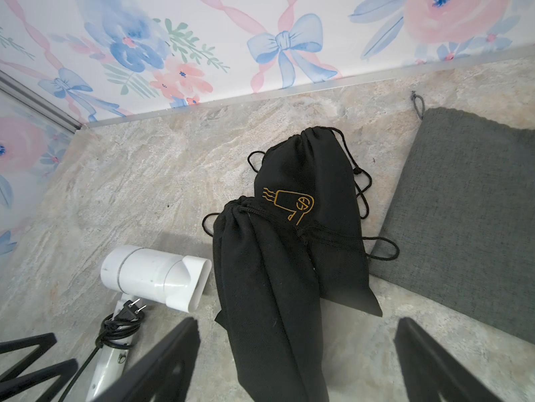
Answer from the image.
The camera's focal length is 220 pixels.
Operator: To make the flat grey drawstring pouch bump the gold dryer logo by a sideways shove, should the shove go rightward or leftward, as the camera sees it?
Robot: leftward
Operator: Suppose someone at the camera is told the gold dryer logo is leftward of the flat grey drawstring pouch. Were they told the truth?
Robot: yes
